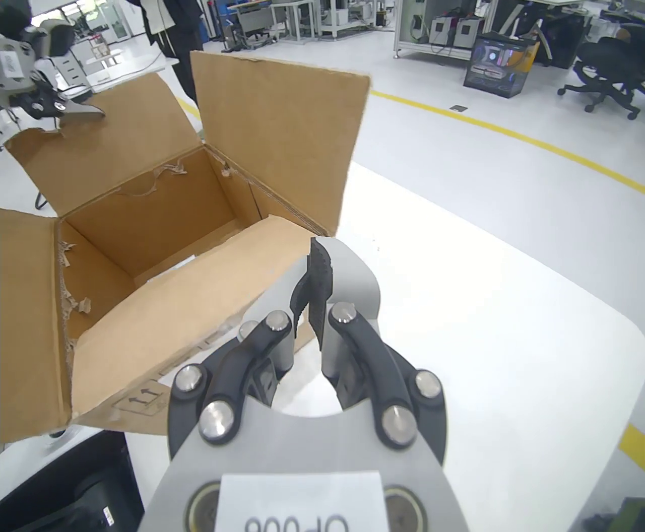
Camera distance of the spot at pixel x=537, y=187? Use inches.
48.5

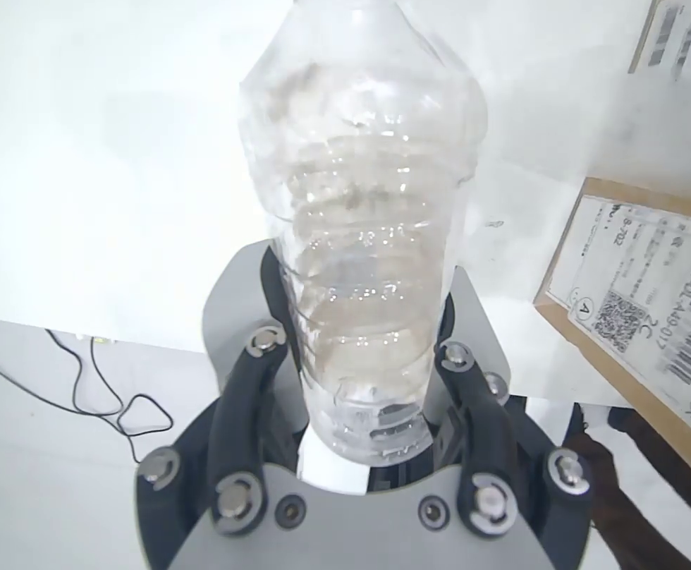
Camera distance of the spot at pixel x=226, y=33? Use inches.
7.4

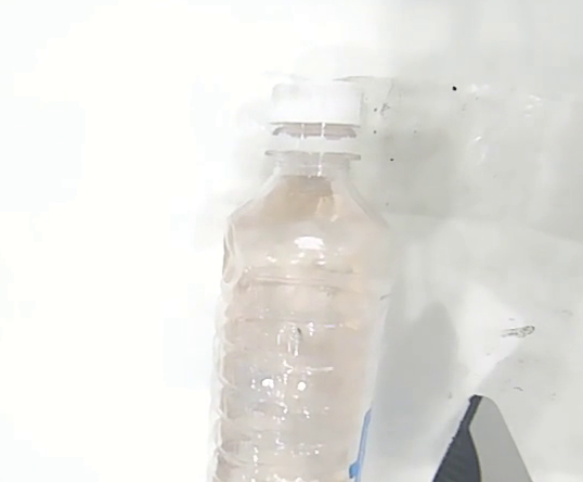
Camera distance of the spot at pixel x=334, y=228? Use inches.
7.3

